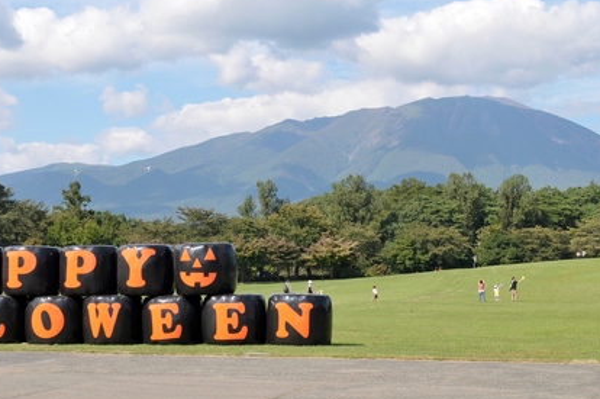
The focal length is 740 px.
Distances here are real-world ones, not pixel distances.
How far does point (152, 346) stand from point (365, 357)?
20.7 feet

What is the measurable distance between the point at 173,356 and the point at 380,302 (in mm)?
40996

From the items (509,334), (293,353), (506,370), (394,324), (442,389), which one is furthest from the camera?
(394,324)

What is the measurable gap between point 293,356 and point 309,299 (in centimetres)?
287

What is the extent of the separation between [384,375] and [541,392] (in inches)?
130

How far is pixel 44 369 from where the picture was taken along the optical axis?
16.4 m

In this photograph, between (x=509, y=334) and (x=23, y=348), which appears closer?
(x=23, y=348)

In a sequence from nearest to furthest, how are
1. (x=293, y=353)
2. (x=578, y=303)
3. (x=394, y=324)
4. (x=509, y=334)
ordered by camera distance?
(x=293, y=353)
(x=509, y=334)
(x=394, y=324)
(x=578, y=303)

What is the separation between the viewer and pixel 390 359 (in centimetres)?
1890

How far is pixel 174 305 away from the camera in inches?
844

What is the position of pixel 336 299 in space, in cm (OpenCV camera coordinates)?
(321, 883, 6658)

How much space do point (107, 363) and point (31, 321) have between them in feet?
18.4

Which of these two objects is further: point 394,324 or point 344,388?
point 394,324

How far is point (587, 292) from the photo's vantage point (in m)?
68.6

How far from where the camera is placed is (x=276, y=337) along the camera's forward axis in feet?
71.2

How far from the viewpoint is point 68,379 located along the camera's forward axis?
1498 cm

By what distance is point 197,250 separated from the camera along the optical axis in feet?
71.5

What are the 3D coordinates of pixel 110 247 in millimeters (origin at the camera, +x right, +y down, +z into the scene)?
(-5961, 1513, 23082)

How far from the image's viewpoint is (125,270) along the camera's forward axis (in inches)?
861

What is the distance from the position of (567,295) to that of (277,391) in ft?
192

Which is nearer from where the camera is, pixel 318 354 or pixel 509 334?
pixel 318 354

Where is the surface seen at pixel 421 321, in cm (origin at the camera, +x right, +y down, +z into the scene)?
(580, 586, 3666)

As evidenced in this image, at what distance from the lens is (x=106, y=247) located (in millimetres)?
22671
